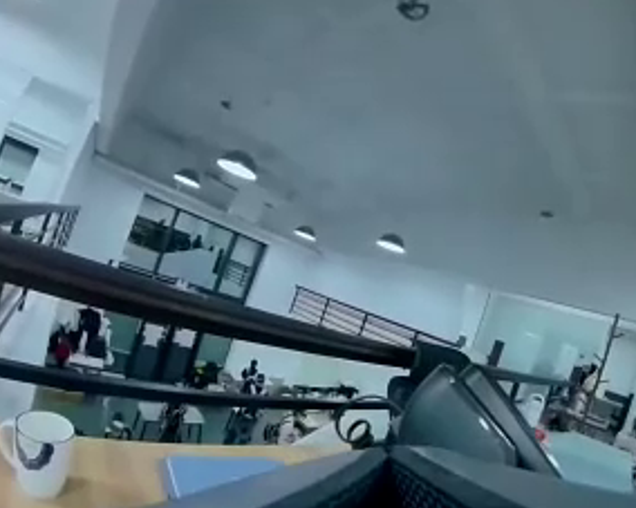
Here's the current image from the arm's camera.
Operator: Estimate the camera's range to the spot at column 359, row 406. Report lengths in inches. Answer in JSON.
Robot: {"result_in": 43.4}
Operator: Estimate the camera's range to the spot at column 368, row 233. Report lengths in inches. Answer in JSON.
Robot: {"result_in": 246.8}
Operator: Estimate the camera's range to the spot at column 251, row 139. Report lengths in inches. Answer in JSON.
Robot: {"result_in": 209.7}
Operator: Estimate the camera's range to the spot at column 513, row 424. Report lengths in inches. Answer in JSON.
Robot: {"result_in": 5.0}
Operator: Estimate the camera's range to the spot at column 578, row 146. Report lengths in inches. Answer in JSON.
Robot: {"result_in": 117.1}
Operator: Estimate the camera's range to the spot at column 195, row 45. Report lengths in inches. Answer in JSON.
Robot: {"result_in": 142.8}
